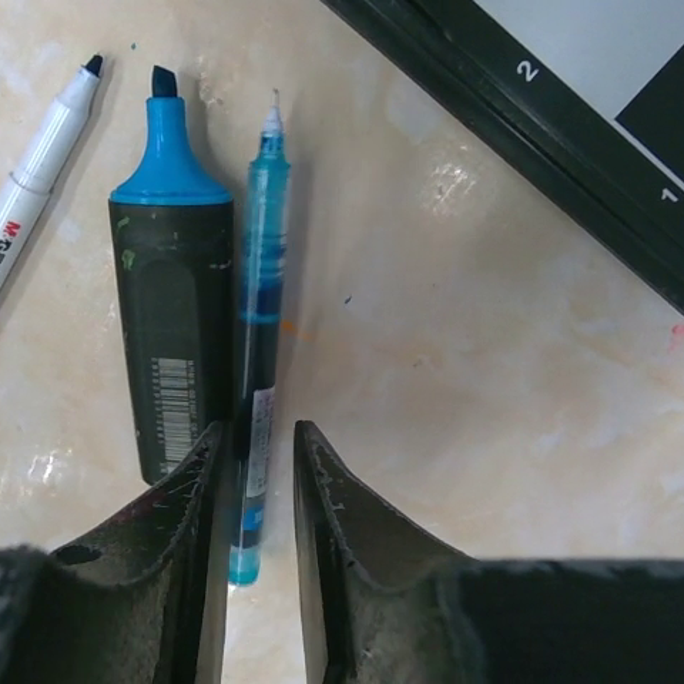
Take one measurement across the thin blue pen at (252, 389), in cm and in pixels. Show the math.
Actual size ≈ 12.6 cm
Edge pixels: (239, 585), (274, 91)
Apparent size = sqrt((274 - 239)^2 + (585 - 91)^2) = 495 px
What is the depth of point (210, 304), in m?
0.138
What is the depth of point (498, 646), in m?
0.031
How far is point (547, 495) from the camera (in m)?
0.161
